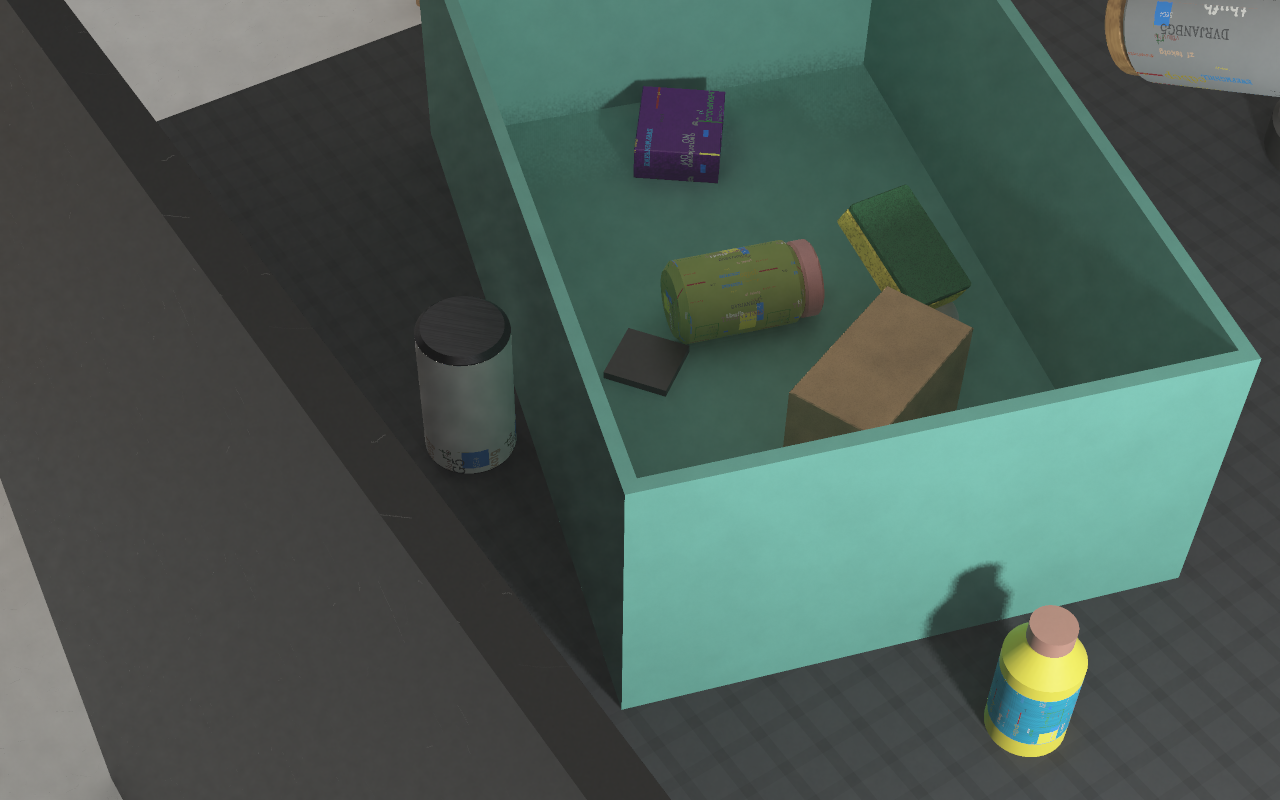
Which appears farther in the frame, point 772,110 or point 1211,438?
point 772,110

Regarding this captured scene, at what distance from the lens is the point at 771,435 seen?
1.38 meters

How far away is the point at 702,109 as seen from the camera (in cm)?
157.8

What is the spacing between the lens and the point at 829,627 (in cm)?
121.9

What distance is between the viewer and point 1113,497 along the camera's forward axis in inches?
47.31

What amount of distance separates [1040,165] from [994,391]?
0.17 meters

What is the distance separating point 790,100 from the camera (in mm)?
1638

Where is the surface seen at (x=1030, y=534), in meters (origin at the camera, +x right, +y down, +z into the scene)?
(0.251, 0.086, 1.206)

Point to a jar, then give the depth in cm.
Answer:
[741, 290], 139.9 cm

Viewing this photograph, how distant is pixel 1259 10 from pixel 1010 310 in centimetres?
36.5

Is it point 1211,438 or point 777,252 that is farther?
point 777,252

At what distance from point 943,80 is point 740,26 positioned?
19.6cm

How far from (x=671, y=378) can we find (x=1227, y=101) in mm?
603

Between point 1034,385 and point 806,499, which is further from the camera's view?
point 1034,385

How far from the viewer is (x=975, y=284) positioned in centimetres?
148.7

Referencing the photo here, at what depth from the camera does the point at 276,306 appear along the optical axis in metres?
0.66

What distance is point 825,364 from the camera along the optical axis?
1.30 meters

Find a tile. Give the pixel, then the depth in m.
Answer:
(646, 362), 1.415 m

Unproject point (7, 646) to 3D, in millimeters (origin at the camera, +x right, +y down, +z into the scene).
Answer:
(-780, 304, 2317)
